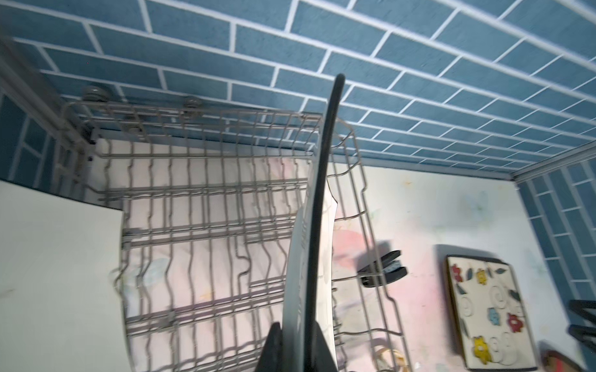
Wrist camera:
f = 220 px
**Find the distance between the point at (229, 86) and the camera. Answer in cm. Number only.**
34.2

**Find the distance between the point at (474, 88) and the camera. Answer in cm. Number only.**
38.6

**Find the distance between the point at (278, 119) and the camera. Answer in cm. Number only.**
41.2

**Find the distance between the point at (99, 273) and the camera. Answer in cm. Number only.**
26.6

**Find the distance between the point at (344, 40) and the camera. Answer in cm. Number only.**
29.1

